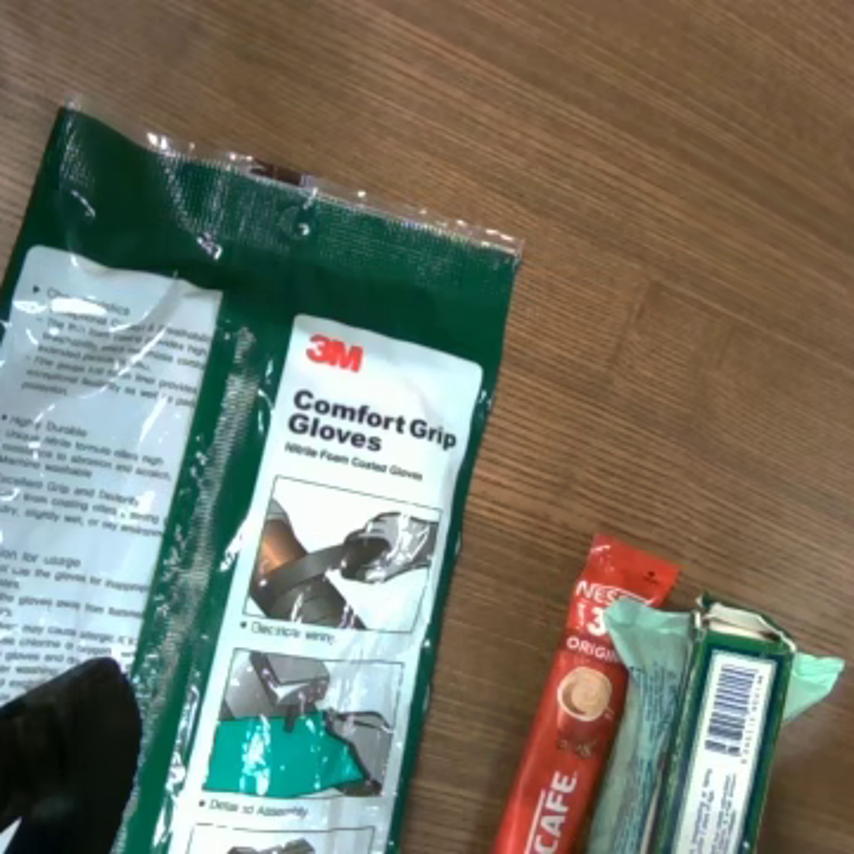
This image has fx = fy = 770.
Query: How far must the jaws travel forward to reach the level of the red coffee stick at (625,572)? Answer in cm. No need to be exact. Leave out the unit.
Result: 14
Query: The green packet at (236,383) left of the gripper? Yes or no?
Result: yes
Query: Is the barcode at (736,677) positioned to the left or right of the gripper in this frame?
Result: right
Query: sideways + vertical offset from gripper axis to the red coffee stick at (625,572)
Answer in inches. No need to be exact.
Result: right by 1; down by 3
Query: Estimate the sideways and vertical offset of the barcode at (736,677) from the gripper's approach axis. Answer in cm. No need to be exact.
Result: right by 5; down by 7
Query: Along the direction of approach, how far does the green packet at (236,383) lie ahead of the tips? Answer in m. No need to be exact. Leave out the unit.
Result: 0.13
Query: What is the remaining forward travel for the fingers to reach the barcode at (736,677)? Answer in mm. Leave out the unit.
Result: 81
